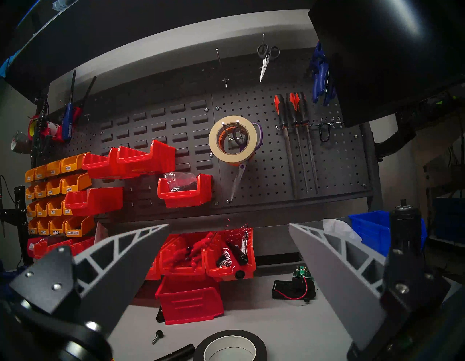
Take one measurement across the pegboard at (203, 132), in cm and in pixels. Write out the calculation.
Real size ~ 51.5 cm
Edges: (195, 64), (214, 214)
Size in pixels = sqrt((214 - 195)**2 + (214 - 64)**2) = 151 px
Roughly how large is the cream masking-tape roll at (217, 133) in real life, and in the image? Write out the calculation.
Real size ~ 11.6 cm
Edges: (225, 162), (240, 116)
Size in pixels = sqrt((240 - 225)**2 + (162 - 116)**2) = 48 px
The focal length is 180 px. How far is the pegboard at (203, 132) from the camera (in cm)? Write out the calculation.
Distance from the camera = focal length * real size / size in pixels = 180 * 51.5 / 151 = 61.4 cm
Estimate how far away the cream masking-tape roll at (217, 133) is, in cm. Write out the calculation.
Distance from the camera = focal length * real size / size in pixels = 180 * 11.6 / 48 = 43.5 cm
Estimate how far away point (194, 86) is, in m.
0.580
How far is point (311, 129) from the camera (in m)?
0.521
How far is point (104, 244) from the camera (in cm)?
6.8
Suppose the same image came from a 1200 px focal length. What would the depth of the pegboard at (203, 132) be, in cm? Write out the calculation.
Distance from the camera = focal length * real size / size in pixels = 1200 * 51.5 / 151 = 409.3 cm
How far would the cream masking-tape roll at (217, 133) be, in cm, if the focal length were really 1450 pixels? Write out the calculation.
Distance from the camera = focal length * real size / size in pixels = 1450 * 11.6 / 48 = 350.4 cm
